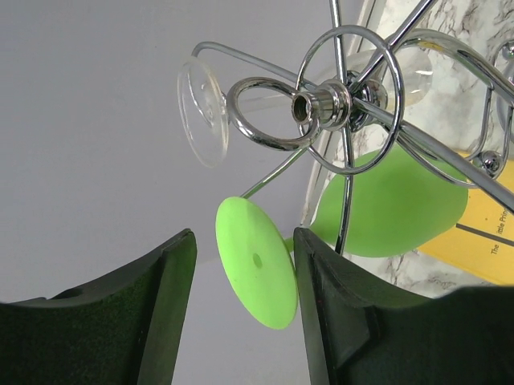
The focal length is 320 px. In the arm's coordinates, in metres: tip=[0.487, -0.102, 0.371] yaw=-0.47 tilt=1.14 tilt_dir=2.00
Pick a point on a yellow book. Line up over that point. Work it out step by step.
Yellow book: pixel (477, 246)
Where the gripper would land: (268, 230)
Error right in the picture ≈ -0.041 m (measured in the arm's xy plane; from this camera angle, the point appears right of the landing spot)
Error up in the picture ≈ -0.105 m
Picture right, in the arm's axes = (cos(yaw), sin(yaw)) = (cos(-0.47), sin(-0.47)) = (0.892, -0.453)
Picture up, in the arm's axes = (-sin(yaw), cos(yaw)) = (0.453, 0.892)
Move = error right · picture right + error up · picture up = -0.041 · (0.892, -0.453) + (-0.105) · (0.453, 0.892) = (-0.084, -0.075) m
New position = tip + move = (0.487, -0.102) + (-0.084, -0.075) = (0.403, -0.177) m
Length of the move = √((-0.084)² + (-0.075)²) = 0.113 m
Lined up before moving (within 0.02 m)? 0.113 ≥ 0.02, so no
